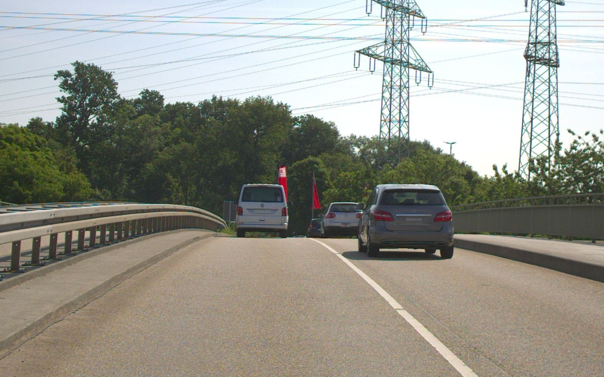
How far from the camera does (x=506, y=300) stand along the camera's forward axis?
15589 mm

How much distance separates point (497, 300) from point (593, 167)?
5617 centimetres

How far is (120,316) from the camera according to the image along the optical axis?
42.1 ft

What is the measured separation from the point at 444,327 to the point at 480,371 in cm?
284

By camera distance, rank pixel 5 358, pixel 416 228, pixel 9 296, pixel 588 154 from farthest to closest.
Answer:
pixel 588 154, pixel 416 228, pixel 9 296, pixel 5 358

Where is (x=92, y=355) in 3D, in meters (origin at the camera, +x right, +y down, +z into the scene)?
(-1.62, 1.28, 9.94)

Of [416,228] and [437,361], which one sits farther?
[416,228]

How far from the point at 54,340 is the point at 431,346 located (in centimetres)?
323

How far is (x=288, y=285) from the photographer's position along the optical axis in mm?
17364

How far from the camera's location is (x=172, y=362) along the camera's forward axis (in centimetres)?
975

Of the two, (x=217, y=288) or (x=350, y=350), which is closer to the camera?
(x=350, y=350)

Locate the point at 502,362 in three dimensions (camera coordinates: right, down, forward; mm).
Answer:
(1601, 1381, 10248)

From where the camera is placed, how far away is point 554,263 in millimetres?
23537

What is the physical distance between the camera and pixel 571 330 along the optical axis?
12491 mm

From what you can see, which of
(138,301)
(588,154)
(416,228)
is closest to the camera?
(138,301)

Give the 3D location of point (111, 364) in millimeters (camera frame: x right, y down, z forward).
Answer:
(-1426, 1309, 9599)

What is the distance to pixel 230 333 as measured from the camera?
11792mm

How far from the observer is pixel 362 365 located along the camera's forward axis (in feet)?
32.3

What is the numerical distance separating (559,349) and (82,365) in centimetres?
424

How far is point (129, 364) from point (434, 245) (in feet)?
53.9

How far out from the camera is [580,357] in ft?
34.9

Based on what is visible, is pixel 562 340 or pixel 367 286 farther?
pixel 367 286

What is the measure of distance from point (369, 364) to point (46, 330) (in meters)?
3.01
